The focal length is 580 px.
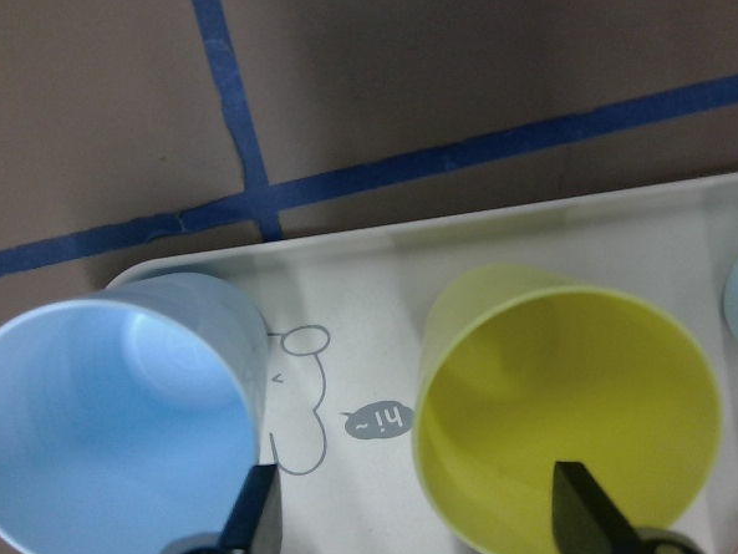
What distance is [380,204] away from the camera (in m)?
0.215

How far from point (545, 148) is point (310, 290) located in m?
0.101

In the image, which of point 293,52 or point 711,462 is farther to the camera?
point 293,52

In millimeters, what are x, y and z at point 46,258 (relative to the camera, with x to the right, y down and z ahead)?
(-122, -7, 219)

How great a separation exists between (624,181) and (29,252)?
224mm

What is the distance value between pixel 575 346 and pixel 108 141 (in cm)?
18.4

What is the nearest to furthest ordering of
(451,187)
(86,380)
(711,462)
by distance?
(711,462)
(86,380)
(451,187)

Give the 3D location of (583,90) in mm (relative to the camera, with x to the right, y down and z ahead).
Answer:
(76, -67, 206)

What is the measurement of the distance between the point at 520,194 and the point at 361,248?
0.062 meters

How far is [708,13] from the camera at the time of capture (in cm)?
20.1

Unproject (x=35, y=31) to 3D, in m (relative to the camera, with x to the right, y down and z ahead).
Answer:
(-0.117, -0.086, 0.203)

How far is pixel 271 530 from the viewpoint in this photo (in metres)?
0.139

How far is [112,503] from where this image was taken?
16.9cm

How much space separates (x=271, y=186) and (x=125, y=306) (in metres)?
0.083

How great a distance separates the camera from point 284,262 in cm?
21.7

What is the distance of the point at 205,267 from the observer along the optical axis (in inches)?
8.49

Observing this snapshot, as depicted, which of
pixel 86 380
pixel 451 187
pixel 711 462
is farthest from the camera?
pixel 451 187

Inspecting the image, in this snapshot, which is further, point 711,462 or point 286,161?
point 286,161

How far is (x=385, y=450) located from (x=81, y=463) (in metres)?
0.111

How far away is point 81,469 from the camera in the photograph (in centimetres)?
17.3

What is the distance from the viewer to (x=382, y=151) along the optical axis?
8.31 inches

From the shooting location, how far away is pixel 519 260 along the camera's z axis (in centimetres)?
21.5
